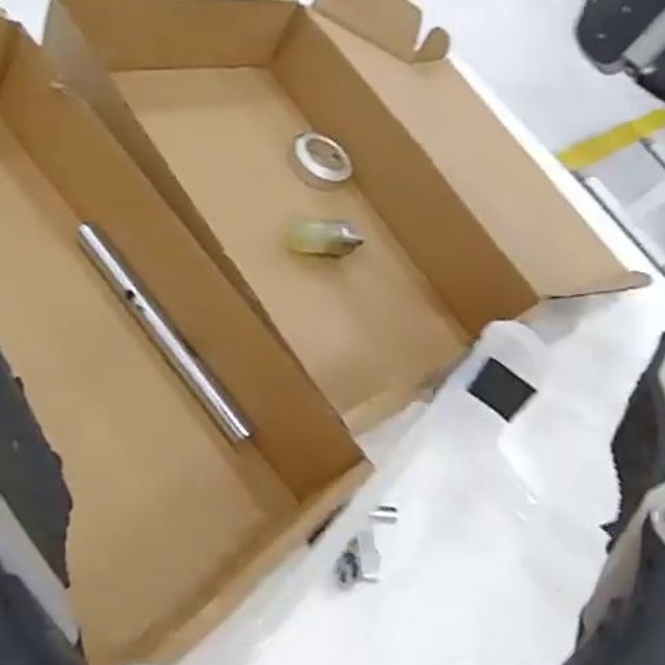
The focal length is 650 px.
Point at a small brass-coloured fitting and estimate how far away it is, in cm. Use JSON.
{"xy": [321, 240], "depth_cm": 44.6}
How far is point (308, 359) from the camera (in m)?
0.406
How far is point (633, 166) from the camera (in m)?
2.646
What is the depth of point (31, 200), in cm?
36.9
